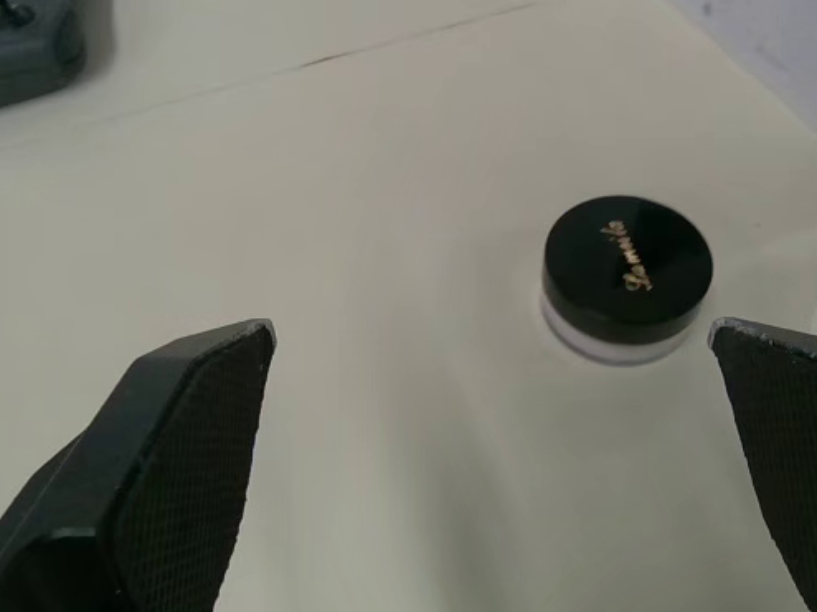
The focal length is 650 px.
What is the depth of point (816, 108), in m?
0.273
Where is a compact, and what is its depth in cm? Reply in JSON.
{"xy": [626, 276], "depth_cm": 20.5}
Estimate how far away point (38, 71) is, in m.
0.306
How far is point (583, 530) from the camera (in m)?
0.181
